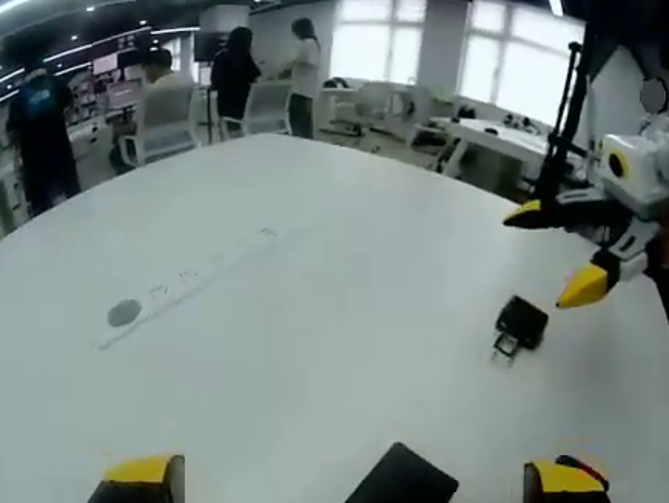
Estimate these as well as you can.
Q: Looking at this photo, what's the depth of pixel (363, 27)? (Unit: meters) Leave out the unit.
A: 3.74
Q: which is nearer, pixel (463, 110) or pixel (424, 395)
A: pixel (424, 395)
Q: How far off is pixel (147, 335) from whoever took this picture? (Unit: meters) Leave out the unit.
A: 0.27
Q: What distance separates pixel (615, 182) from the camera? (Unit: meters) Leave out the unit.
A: 0.23
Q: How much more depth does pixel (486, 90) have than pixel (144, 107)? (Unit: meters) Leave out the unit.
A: 1.66
